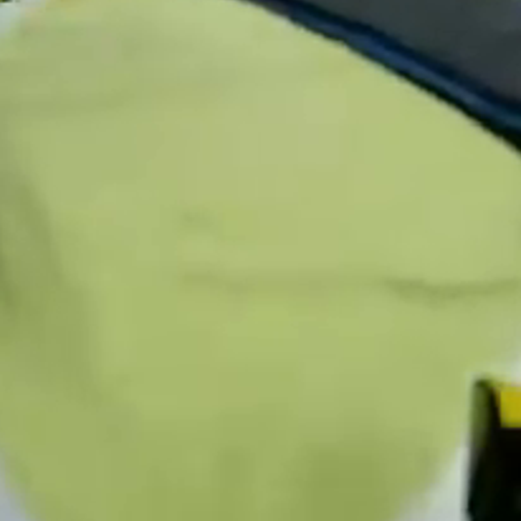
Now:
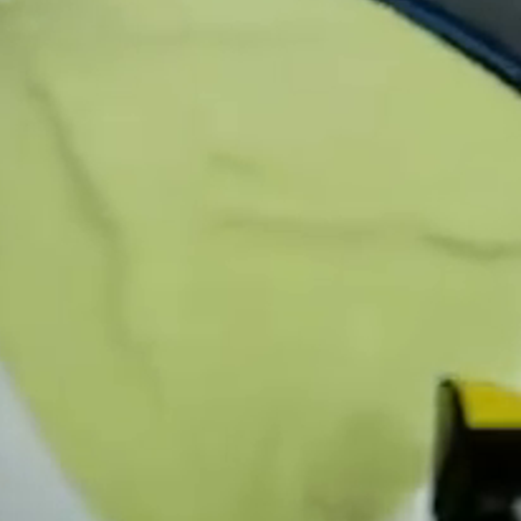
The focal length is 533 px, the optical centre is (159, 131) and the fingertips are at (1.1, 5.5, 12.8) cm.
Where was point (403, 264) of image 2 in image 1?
[361, 313]
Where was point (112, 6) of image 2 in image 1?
[74, 65]
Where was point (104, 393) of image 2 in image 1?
[75, 447]
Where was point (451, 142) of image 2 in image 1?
[408, 182]
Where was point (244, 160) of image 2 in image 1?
[205, 216]
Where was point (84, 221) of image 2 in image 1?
[54, 284]
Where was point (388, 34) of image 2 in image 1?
[344, 72]
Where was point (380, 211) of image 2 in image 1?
[337, 260]
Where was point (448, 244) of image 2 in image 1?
[409, 287]
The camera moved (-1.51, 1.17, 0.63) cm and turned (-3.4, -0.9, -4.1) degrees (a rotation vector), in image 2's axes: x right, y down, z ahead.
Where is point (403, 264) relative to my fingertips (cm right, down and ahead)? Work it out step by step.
In image 1: (361, 313)
Lens distortion: too large to triangulate
Depth by eye: about 16.5 cm
Right of the camera: about 8.3 cm
Down from the camera: about 4.5 cm
From the fingertips = (right, down, depth) - fingertips = (8.3, 4.5, 16.5) - (1.1, 5.5, 12.8) = (7.2, -1.0, 3.7) cm
Between the fingers? no
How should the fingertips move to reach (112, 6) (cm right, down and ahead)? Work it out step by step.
In image 1: (74, 65)
Lens distortion: small
Without the rotation = (74, 65) rotated by (3.4, 0.9, 4.1) degrees = (88, 27)
Shift in x = 88 - 112 = -24 px
Pixels from centre = 88 - 159 = -71 px
Depth = (focal length * move right - pixels from centre * move ahead) / shift = (533 * (-1.51) - (-71) * 0.63) / (-24) = (-804.83 - (-44.73)) / (-24) = -760.1 / (-24) = 31.7 cm
Right of the camera: about -2.9 cm
Down from the camera: about -7.6 cm
From the fingertips = (right, down, depth) - fingertips = (-2.9, -7.6, 31.7) - (1.1, 5.5, 12.8) = (-4.0, -13.1, 18.9) cm
Between the fingers? no
